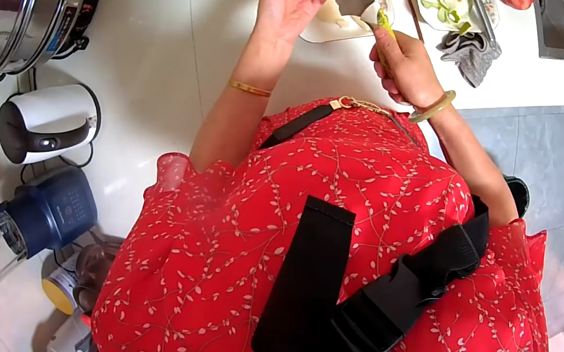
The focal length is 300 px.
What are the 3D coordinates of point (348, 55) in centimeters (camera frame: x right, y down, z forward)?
(12.3, -22.0, 50.1)

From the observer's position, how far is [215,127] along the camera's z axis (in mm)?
339

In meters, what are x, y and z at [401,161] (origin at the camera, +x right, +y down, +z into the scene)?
(0.093, -0.010, 0.217)

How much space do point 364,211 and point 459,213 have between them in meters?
0.083

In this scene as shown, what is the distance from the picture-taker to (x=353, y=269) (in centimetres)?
16.4

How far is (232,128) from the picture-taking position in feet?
1.114

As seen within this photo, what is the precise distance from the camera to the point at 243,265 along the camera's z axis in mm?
168

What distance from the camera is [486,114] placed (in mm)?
1232

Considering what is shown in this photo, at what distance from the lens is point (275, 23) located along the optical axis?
12.29 inches

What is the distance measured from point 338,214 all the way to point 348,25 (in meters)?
0.433

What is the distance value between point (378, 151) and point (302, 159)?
63 mm

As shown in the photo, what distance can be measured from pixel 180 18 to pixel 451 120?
1.752 feet

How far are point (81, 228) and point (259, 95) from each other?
614mm

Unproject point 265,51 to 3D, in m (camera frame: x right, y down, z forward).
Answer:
(-0.020, -0.145, 0.326)

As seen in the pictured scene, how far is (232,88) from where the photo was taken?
338mm

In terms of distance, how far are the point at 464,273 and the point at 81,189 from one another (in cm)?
80.8

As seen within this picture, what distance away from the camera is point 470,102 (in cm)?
125.3

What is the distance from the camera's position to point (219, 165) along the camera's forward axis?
31.6 centimetres
